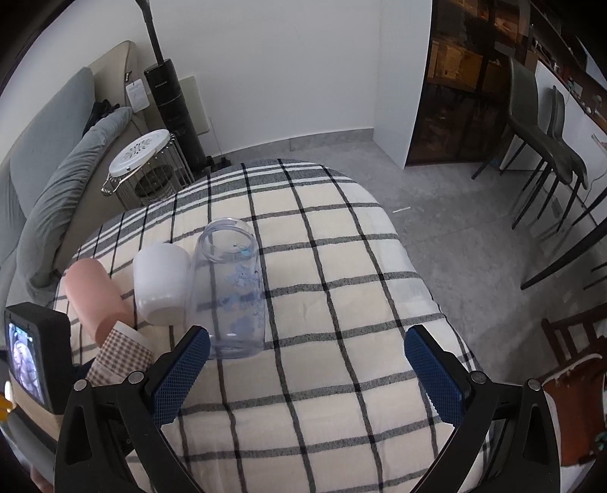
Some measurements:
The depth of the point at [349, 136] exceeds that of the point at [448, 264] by 448mm.
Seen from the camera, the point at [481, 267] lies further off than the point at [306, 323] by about 555mm.
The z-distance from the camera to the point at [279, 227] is 281mm.
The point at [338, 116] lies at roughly 1127mm from the camera.
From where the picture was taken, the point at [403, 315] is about 213mm away.
